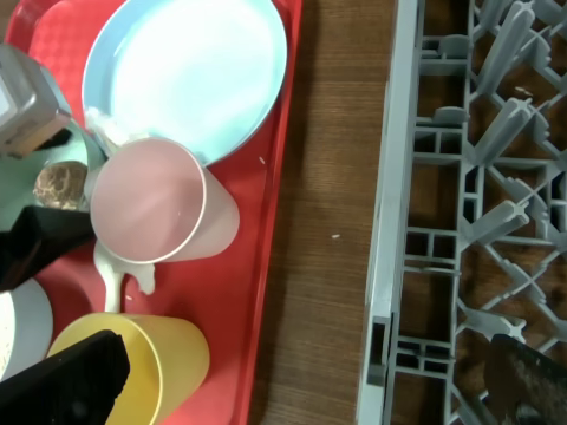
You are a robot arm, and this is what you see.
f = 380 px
For the pink cup at x=165, y=216, what's the left/right correction for the gripper? Measure in m.
Answer: Left 0.105m.
What distance lies between the plate at x=186, y=64 and the tips of the gripper? Measure in m.
Answer: About 0.309m.
What's the left-right separation from the fingertips to the yellow cup at x=165, y=342? Measure in m.
Answer: Left 0.081m.
How far does the arm still need to advance before the fingertips are even with the yellow cup at x=165, y=342? Measure in m.
Answer: About 0.100m.
Ignoring left-right and up-down, how far ahead of the fingers along the approach axis is the pink cup at x=165, y=216? Measure in m.
Answer: About 0.191m.
